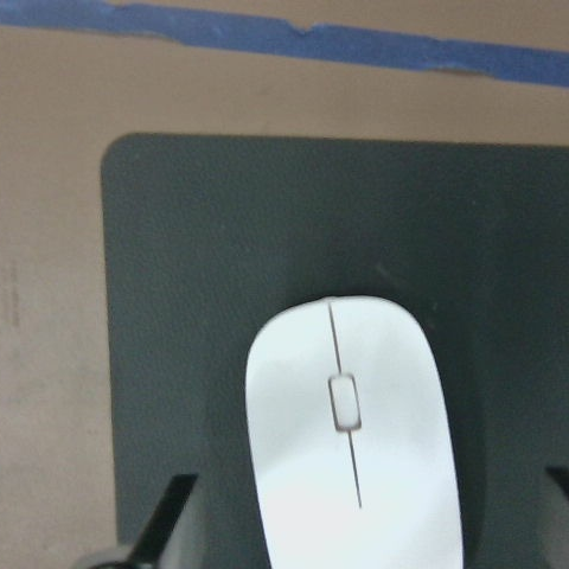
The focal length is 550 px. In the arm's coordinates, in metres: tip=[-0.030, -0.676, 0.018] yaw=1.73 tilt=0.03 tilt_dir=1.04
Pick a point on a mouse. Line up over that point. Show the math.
Mouse: at (347, 428)
Going straight down, the gripper lands at: (367, 486)
Offset right in the image ≈ -0.005 m
Offset up in the image ≈ 0.018 m
Image right, in the arm's axes = (cos(yaw), sin(yaw)) = (cos(1.73), sin(1.73)) = (-0.159, 0.987)
Image up, in the arm's axes = (-sin(yaw), cos(yaw)) = (-0.987, -0.159)
Move = offset right × image right + offset up × image up = -0.005 × (-0.159, 0.987) + 0.018 × (-0.987, -0.159) = (-0.017, -0.008) m
New position = tip + move = (-0.030, -0.676) + (-0.017, -0.008) = (-0.047, -0.684) m
Distance to move = √((-0.017)² + (-0.008)²) = 0.019 m
Lined up before the move (within 0.02 m)? 0.019 < 0.02, so yes
